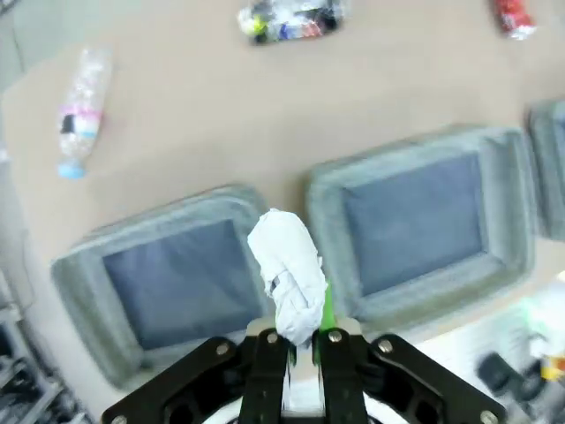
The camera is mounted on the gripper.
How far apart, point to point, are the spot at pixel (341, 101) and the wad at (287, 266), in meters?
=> 0.310m
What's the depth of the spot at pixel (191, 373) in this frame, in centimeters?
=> 9.1cm
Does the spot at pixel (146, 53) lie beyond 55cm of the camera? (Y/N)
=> N
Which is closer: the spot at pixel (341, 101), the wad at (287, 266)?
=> The wad at (287, 266)
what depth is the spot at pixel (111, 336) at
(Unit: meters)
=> 0.413m
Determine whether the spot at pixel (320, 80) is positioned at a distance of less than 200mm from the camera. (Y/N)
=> N
